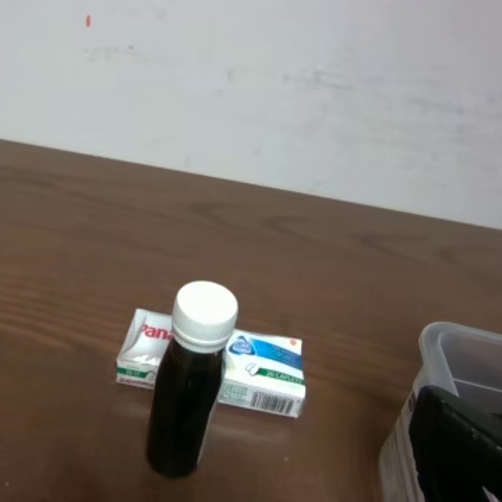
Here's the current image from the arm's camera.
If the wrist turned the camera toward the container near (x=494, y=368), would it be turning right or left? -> right
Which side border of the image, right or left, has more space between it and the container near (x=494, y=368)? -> left
